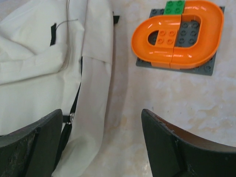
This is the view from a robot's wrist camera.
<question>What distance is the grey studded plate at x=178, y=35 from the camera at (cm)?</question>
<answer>29.8 centimeters</answer>
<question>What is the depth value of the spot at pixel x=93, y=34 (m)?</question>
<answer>0.265 meters</answer>
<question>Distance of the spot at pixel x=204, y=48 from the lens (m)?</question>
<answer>0.262 meters</answer>
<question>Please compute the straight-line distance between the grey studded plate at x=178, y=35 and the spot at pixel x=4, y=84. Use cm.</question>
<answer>33.5 centimeters</answer>
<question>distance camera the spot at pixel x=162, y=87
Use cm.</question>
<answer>29.0 centimeters</answer>
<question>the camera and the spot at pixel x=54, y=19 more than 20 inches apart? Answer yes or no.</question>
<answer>no</answer>
